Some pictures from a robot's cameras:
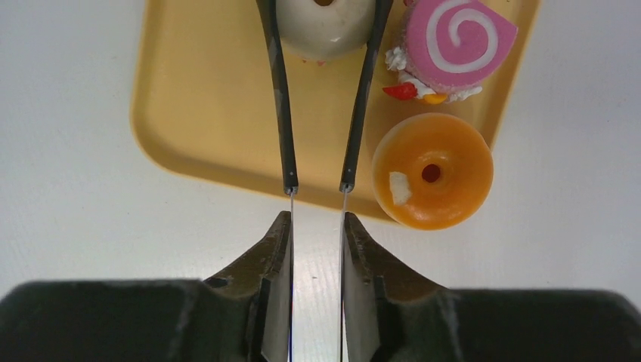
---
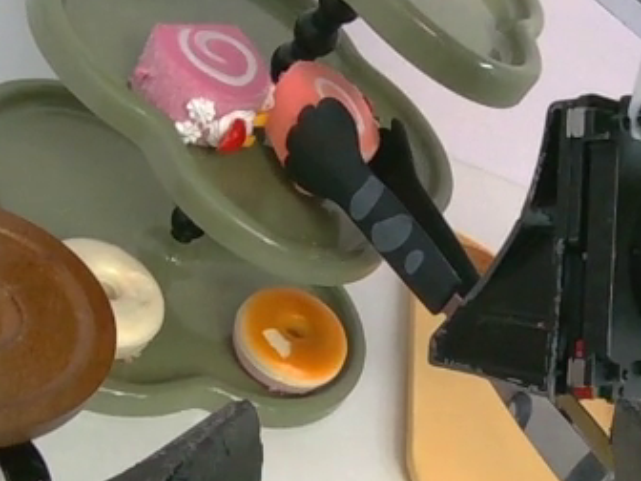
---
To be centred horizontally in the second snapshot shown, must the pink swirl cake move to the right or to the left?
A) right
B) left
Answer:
A
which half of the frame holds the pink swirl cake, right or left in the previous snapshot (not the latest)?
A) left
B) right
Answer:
B
